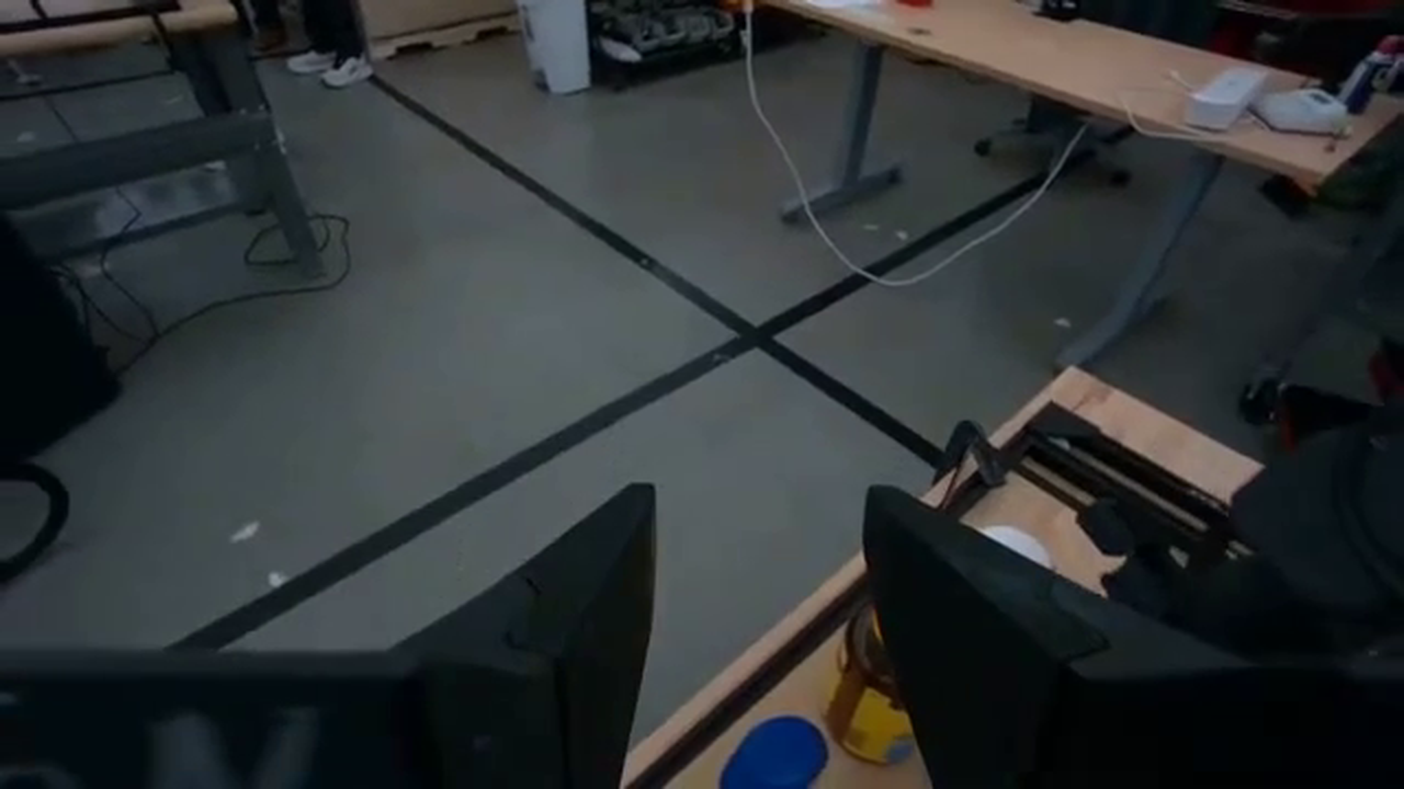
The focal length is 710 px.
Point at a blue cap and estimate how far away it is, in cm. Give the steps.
Pixel: (793, 755)
Endpoints: (736, 752), (825, 752)
Span in the image = 825 - 736 = 89 px
Actual span ≈ 5.0 cm
Distance = focal length * actual span / span in the image = 710 * 5.0 / 89 = 39.9 cm
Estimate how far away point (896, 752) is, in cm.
46.7
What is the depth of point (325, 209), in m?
2.748
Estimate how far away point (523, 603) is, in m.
0.068
